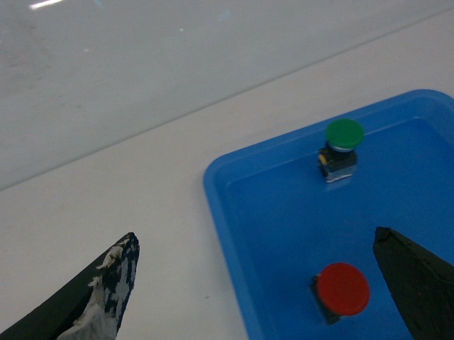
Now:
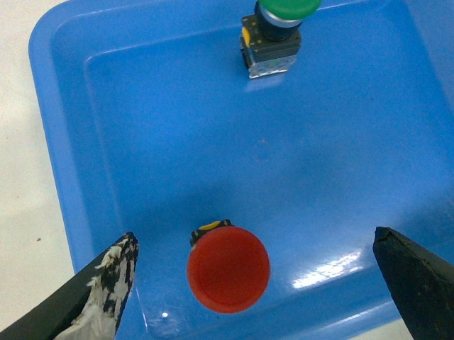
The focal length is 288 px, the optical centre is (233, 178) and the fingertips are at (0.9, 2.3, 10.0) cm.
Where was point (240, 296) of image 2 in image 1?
[354, 302]
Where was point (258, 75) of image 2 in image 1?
[333, 180]
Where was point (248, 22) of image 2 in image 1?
[323, 151]
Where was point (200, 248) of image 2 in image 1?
[323, 275]
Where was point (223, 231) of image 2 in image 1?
[335, 265]
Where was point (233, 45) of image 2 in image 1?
[312, 164]
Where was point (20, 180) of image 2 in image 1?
[194, 257]
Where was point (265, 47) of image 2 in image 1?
[335, 163]
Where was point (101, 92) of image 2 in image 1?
[236, 202]
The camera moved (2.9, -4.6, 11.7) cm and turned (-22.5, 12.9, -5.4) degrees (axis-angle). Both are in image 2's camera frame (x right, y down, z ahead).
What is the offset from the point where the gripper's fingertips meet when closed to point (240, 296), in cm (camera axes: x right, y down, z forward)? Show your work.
In image 1: (354, 302)
Lens distortion: small
With the camera's turn undone = (354, 302) rotated by (22.5, -12.9, 5.4) degrees = (271, 185)
Disparity in y = 185 - 296 = -111 px
Pixels from centre = 185 - 178 = 7 px
Depth = (focal length * move down - pixels from centre * move ahead) / disparity = (288 * (-4.6) - 7 * 11.7) / (-111) = (-1324.8 - 81.9) / (-111) = -1406.7 / (-111) = 12.7 cm
Right of the camera = (x - centre x) * depth / focal length = (240 - 233) * 12.7 / 288 = 0.3 cm
Down from the camera = (y - centre y) * depth / focal length = (296 - 178) * 12.7 / 288 = 5.2 cm
From the fingertips = (right, down, depth) - fingertips = (0.3, 5.2, 12.7) - (0.9, 2.3, 10.0) = (-0.6, 2.9, 2.7) cm
Between the fingers? no
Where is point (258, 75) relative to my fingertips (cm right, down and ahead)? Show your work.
In image 1: (333, 180)
Lens distortion: small, but there's too little parallax to triangulate reliably
Depth by eye: about 22.2 cm
Right of the camera = (x - centre x) * depth / focal length = (258 - 233) * 22.2 / 288 = 1.9 cm
Down from the camera = (y - centre y) * depth / focal length = (75 - 178) * 22.2 / 288 = -7.9 cm
From the fingertips = (right, down, depth) - fingertips = (1.9, -7.9, 22.2) - (0.9, 2.3, 10.0) = (1.0, -10.2, 12.2) cm
Between the fingers? no
